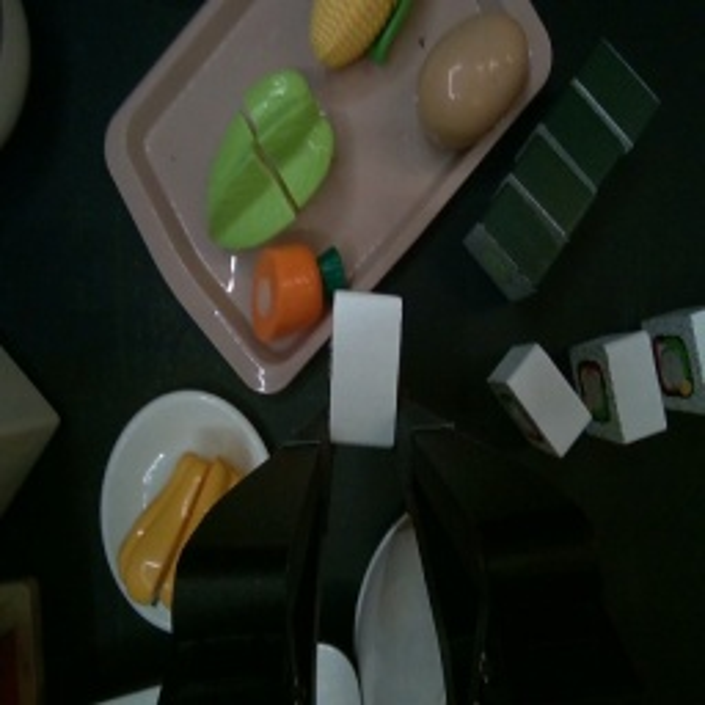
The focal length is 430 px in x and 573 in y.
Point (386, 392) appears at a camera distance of 12.7cm.
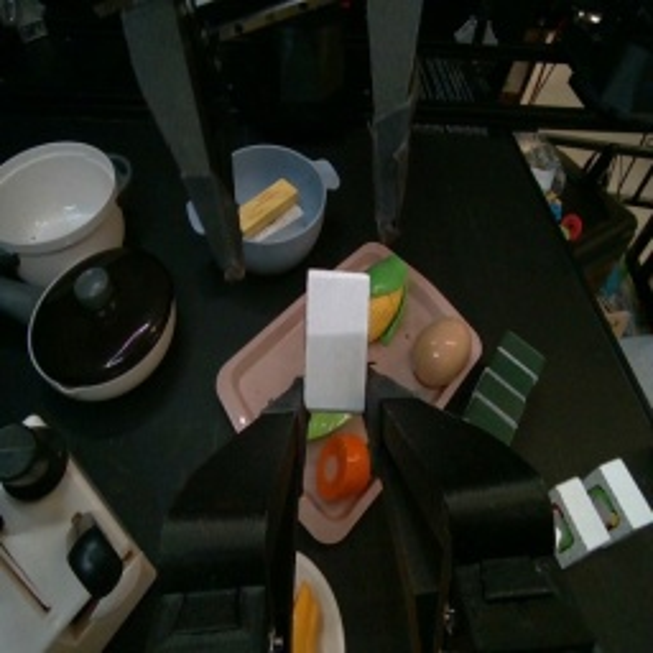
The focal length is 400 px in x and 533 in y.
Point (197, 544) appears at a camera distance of 7.0cm.
